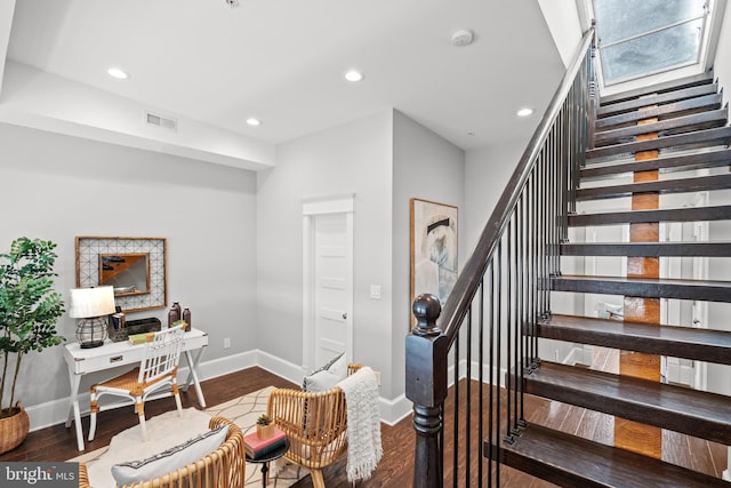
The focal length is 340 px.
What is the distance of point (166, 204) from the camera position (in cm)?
385

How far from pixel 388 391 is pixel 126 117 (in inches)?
138

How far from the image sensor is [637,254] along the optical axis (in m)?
1.72

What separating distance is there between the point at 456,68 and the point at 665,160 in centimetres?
146

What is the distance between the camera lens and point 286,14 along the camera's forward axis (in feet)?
6.48

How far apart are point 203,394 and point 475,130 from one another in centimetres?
415

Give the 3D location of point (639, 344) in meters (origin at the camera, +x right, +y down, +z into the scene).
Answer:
(1.14, 0.42, 1.41)

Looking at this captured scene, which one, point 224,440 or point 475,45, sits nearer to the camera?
point 224,440

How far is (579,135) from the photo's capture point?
2443mm

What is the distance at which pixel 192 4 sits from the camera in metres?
1.91

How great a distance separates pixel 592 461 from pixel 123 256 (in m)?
4.08

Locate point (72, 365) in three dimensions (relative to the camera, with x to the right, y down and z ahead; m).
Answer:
(-2.46, 1.02, 2.85)

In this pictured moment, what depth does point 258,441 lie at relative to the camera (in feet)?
6.58

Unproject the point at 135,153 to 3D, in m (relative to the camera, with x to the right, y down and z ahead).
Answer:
(-2.45, -0.96, 3.62)

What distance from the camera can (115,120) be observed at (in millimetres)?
3061

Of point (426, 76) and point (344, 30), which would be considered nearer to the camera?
point (344, 30)

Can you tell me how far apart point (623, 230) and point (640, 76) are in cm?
182

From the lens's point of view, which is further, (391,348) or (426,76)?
(391,348)

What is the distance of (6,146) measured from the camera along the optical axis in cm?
290

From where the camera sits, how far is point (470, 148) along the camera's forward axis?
4.35m

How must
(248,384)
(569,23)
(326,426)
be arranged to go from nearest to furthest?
(326,426), (569,23), (248,384)

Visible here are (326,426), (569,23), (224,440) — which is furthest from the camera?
(569,23)

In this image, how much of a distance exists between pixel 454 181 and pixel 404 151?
1128 mm
